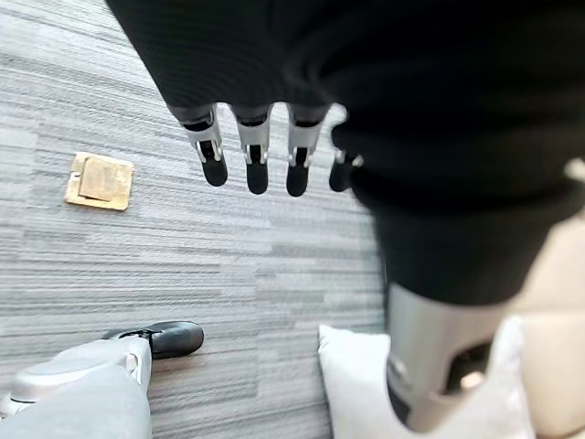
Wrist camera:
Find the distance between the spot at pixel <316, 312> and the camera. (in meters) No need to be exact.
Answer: The depth of the spot at pixel <316, 312> is 0.72 m.
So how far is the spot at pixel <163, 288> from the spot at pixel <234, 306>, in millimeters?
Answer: The distance from the spot at pixel <163, 288> to the spot at pixel <234, 306> is 151 mm.
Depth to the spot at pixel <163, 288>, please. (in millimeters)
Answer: The depth of the spot at pixel <163, 288> is 579 mm.
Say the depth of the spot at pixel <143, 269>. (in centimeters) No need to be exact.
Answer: The spot at pixel <143, 269> appears at a camera distance of 57 cm.
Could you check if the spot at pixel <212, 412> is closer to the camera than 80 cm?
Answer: yes
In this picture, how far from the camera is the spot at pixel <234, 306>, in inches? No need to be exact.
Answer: The spot at pixel <234, 306> has a depth from the camera of 25 in.
